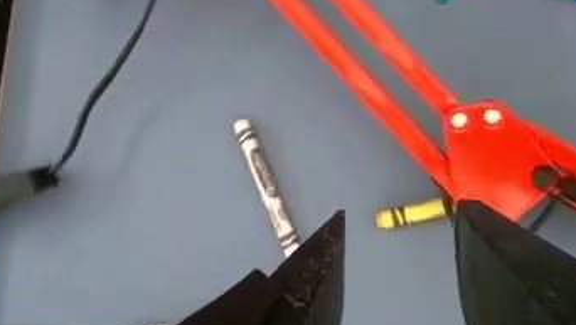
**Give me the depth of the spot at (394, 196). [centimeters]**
26.9 centimeters

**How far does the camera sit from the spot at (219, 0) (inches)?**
12.6 inches

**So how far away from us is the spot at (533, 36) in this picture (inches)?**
10.3 inches

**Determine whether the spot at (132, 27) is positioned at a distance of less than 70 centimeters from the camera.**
Yes

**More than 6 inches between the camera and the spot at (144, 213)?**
Yes

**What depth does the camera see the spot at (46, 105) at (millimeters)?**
344 millimeters

